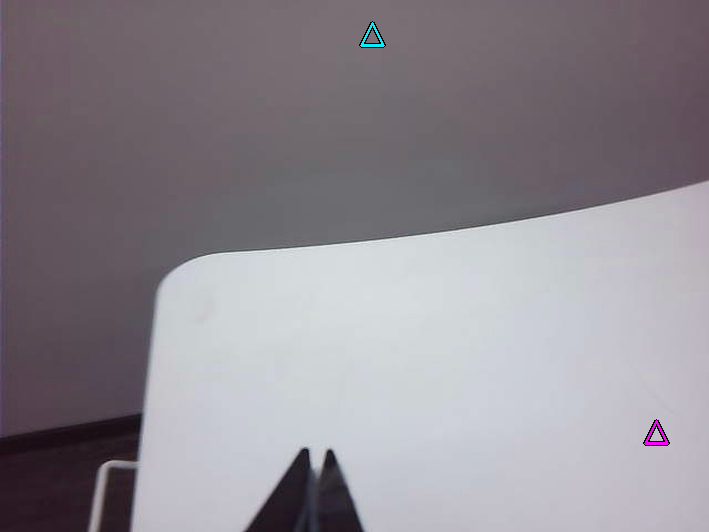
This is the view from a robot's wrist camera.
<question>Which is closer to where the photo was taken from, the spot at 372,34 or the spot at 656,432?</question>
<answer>spot at 656,432</answer>
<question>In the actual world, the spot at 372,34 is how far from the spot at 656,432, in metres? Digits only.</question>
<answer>0.582</answer>
